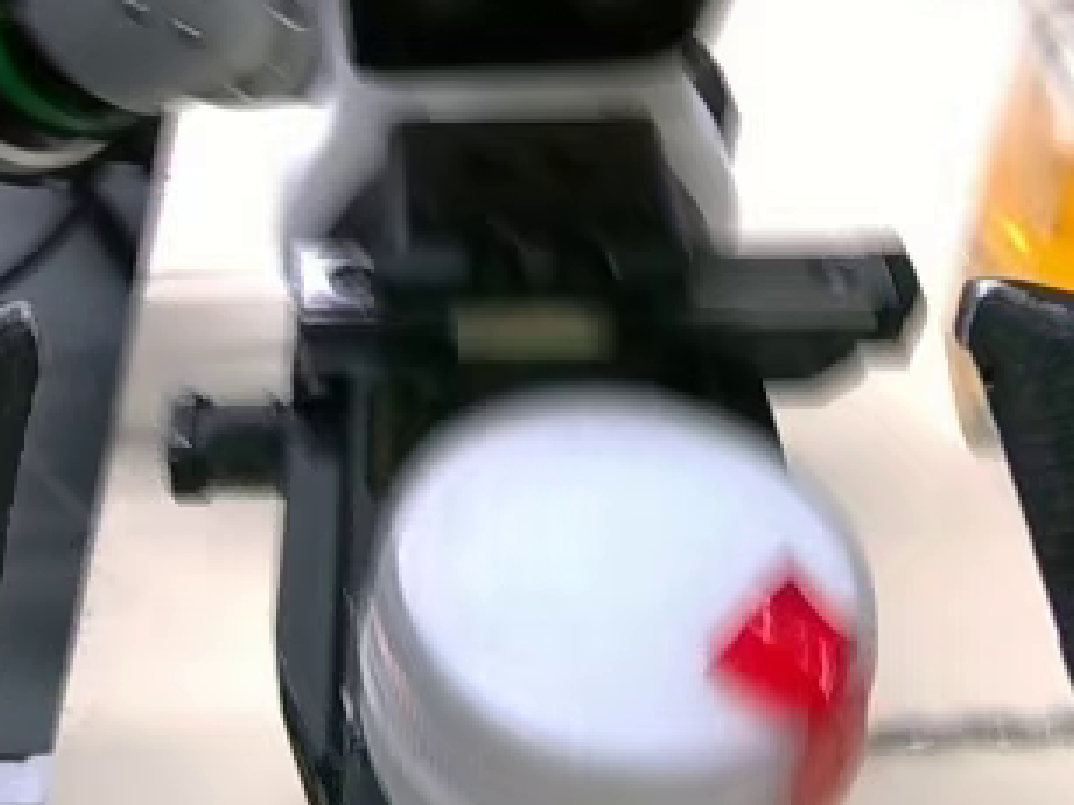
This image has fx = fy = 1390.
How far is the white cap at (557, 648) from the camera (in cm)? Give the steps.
True size ≈ 3.0 cm
Endpoints: (368, 603), (786, 704)
Apparent size = sqrt((786 - 368)^2 + (704 - 603)^2) = 430 px
Distance = focal length * true size / apparent size = 1390 * 3.0 / 430 = 9.7 cm
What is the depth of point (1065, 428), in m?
0.091
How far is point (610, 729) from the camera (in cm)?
9.0
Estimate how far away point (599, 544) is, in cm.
10.1
